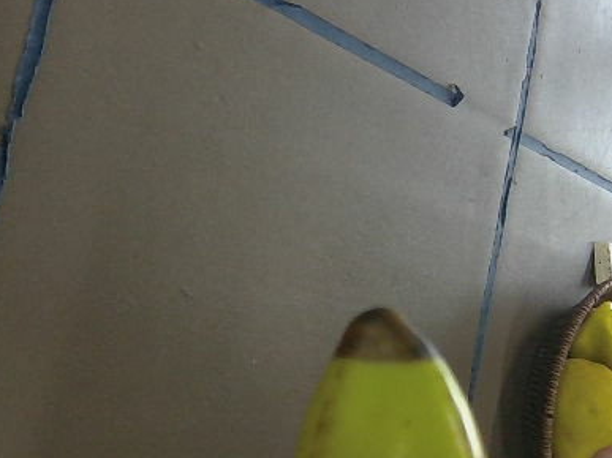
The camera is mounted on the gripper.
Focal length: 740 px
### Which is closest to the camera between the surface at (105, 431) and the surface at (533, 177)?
the surface at (105, 431)

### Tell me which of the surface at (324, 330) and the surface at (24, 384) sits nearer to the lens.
the surface at (24, 384)

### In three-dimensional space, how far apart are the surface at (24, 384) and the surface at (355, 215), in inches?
8.6 in

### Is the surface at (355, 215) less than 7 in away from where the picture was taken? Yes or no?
no

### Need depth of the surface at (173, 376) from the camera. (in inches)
15.0 in

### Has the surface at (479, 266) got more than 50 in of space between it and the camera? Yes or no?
no

